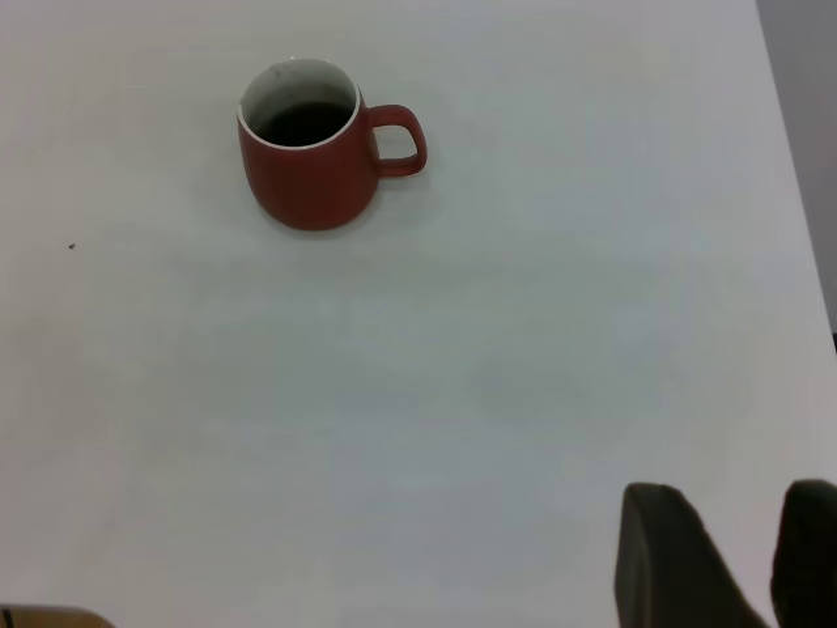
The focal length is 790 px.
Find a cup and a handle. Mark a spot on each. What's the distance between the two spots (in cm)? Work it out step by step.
Cup: at (315, 166), depth ≈ 51.2 cm
Handle: at (390, 114), depth ≈ 53.7 cm
Gap in the image plane ≈ 6.2 cm
Depth gap = 53.7 − 51.2 = 2.5 cm
Distance = √(gap in the image plane² + depth gap²) = √(6.2² + 2.5²) = 6.7 cm
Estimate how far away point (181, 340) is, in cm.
53.5
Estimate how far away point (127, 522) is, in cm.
47.6
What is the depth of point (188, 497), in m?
0.482
